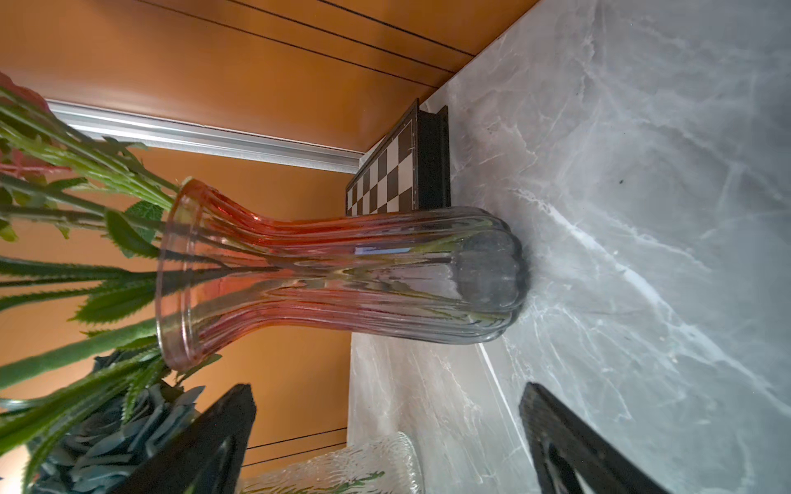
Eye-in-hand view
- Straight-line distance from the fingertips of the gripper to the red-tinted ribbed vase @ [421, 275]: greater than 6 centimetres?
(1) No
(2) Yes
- (2)
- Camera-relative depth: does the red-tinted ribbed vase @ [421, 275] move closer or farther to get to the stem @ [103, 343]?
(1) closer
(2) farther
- (1)
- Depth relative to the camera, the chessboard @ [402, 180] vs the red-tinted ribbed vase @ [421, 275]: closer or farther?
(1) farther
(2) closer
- (1)
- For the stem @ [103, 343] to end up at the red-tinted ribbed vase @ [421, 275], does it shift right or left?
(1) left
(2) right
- (2)
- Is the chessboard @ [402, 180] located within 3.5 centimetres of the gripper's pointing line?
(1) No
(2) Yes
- (2)
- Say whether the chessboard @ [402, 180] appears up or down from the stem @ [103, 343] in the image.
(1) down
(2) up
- (2)
